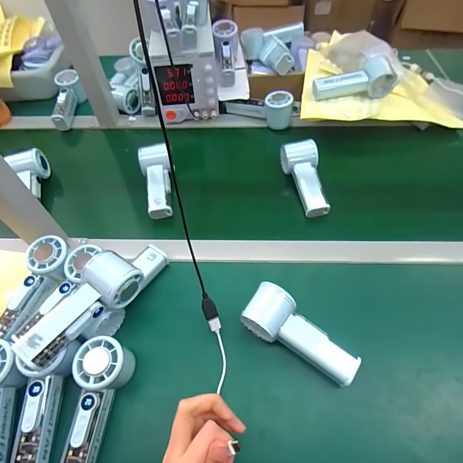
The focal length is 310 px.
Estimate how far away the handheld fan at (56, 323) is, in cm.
37.7
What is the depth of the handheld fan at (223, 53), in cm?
68.4
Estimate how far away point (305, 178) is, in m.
0.534
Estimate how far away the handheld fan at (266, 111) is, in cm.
66.2
